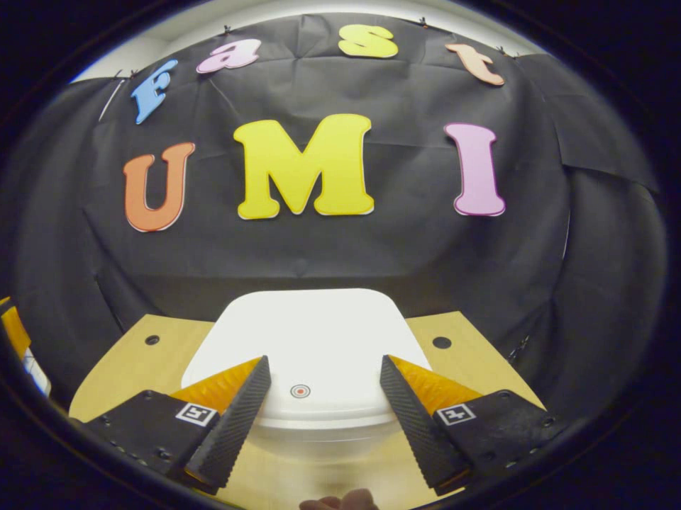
Tell me which of the spot at (405, 109) and the spot at (180, 380) is more distant from the lens.
Between the spot at (180, 380) and the spot at (405, 109), the one that lies farther from the camera is the spot at (405, 109).
How much distance lies between the spot at (219, 212) and the spot at (180, 380), point to point?
The distance separating the spot at (219, 212) and the spot at (180, 380) is roughly 50.3 cm.
How far is the spot at (187, 113) from where the picture was taken?
The camera sees the spot at (187, 113) at a depth of 43.8 cm.
Guess how far the spot at (471, 240) is from the lens.
Measured from the camera, the spot at (471, 240) is 55.5 cm away.
Estimate the real-world distance between the spot at (218, 232) and the spot at (187, 113).
Between the spot at (218, 232) and the spot at (187, 113), the distance is 47.2 cm.
